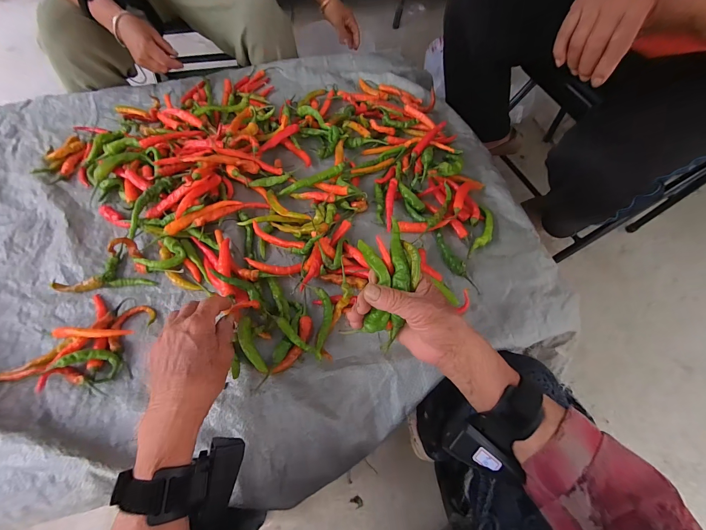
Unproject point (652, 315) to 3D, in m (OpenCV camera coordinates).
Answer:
(0.910, 0.152, 0.929)

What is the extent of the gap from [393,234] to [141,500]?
11.94 inches

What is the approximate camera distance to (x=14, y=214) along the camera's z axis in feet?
1.638

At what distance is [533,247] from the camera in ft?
1.594

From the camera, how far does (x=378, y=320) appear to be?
31.0 cm

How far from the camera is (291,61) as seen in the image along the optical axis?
0.766 meters

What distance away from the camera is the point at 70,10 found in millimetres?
604

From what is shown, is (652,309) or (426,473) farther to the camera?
(652,309)

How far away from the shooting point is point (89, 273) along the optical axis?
17.52 inches

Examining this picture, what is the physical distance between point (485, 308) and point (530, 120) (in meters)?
1.279

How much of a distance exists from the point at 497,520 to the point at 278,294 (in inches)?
13.87

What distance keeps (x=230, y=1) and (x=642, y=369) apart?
138.4cm

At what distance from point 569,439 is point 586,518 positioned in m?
0.054

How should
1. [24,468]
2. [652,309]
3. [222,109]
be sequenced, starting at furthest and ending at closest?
[652,309]
[222,109]
[24,468]

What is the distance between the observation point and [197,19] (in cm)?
75.2

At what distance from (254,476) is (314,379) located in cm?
11.2

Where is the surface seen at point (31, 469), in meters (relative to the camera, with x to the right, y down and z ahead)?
(-0.328, 0.208, 0.310)

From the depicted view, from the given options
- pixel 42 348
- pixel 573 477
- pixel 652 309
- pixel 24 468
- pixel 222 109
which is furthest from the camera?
pixel 652 309

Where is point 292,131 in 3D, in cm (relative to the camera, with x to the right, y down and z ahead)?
(-11.7, -25.4, 58.4)

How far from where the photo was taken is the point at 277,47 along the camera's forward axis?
2.428ft

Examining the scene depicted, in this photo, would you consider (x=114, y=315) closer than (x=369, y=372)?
No

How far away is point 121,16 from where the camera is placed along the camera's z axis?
60.2 cm

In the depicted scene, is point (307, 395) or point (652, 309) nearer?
point (307, 395)
